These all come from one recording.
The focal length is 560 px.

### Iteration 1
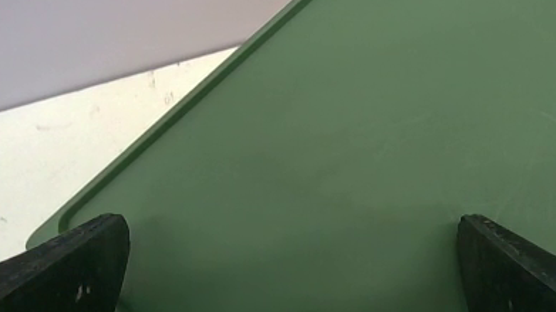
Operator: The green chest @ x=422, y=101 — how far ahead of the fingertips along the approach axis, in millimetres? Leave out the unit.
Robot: 29

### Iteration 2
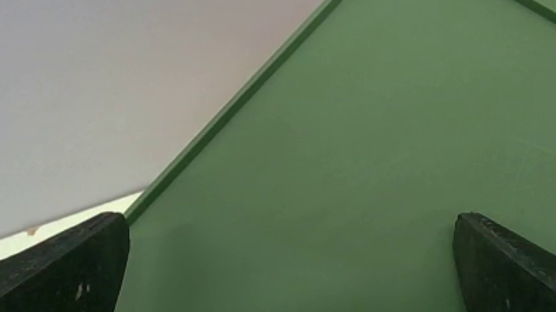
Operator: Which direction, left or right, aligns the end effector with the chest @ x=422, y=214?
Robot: right
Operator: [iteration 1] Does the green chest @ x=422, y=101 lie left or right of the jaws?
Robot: right
